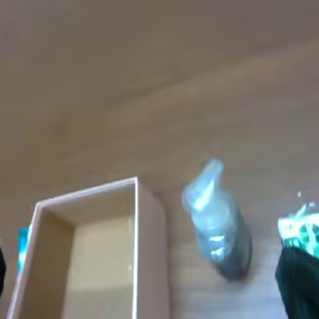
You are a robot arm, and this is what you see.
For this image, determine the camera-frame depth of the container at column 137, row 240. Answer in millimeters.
~345 mm
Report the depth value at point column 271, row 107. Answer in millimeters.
~520 mm
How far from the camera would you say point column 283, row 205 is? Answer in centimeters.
~41.5 cm
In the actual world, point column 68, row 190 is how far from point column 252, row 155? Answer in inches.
~14.8 in
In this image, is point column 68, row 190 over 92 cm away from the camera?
no
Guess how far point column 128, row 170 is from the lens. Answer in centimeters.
~57.1 cm
